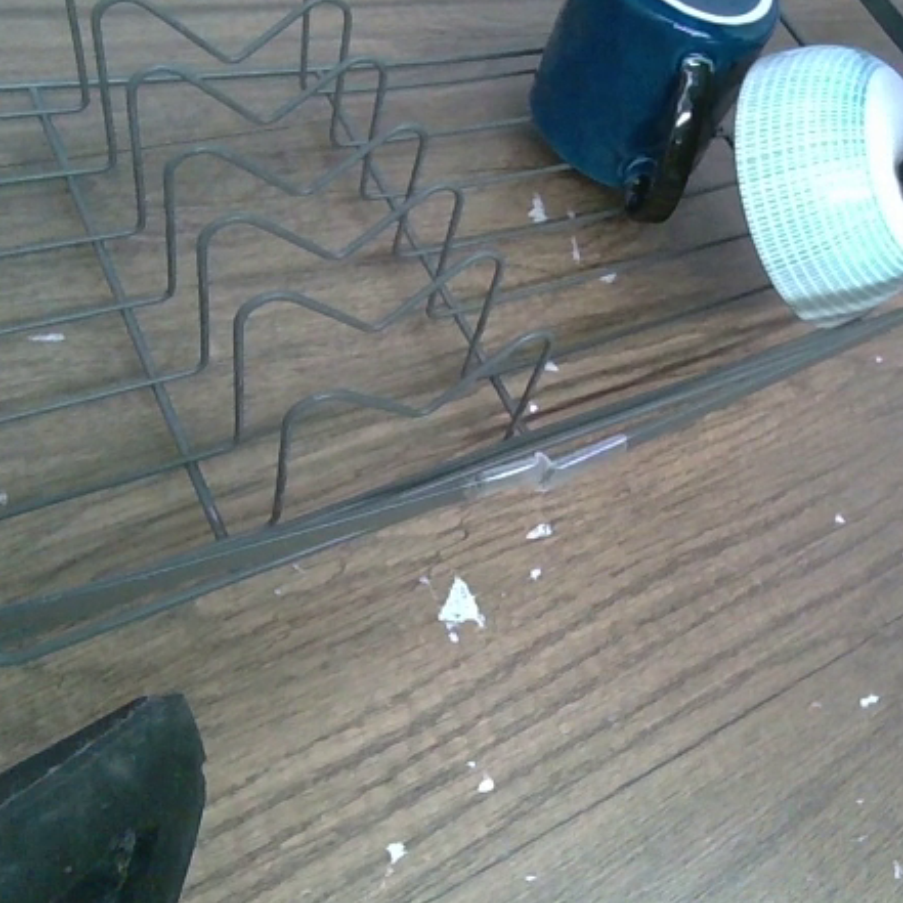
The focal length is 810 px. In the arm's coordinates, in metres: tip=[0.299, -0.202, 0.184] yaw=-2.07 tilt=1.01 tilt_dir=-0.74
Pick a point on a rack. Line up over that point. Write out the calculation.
Rack: pixel (265, 291)
Where the gripper would land: (372, 845)
Error right in the picture ~ -0.063 m
Error up in the picture ~ 0.190 m
Picture right, in the arm's axes = (cos(yaw), sin(yaw)) = (cos(-2.07), sin(-2.07)) = (-0.479, -0.878)
Picture up, in the arm's axes = (-sin(yaw), cos(yaw)) = (0.878, -0.479)
Move = error right * picture right + error up * picture up = -0.063 * (-0.479, -0.878) + 0.190 * (0.878, -0.479) = (0.197, -0.036) m
New position = tip + move = (0.299, -0.202) + (0.197, -0.036) = (0.496, -0.238) m
Length of the move = sqrt(0.197**2 + (-0.036)**2) = 0.200 m
Lined up before the move (within 0.02 m)? 0.200 >= 0.02, so no
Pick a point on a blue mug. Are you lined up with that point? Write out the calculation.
Blue mug: pixel (662, 31)
Where the gripper would land: (372, 845)
Error right in the picture ~ 0.065 m
Error up in the picture ~ 0.277 m
Picture right, in the arm's axes = (cos(yaw), sin(yaw)) = (cos(-2.07), sin(-2.07)) = (-0.479, -0.878)
Picture up, in the arm's axes = (-sin(yaw), cos(yaw)) = (0.878, -0.479)
Move = error right * picture right + error up * picture up = 0.065 * (-0.479, -0.878) + 0.277 * (0.878, -0.479) = (0.212, -0.190) m
New position = tip + move = (0.299, -0.202) + (0.212, -0.190) = (0.511, -0.392) m
Length of the move = sqrt(0.212**2 + (-0.190)**2) = 0.285 m
Lined up (within 0.02 m)? 0.285 >= 0.02, so no
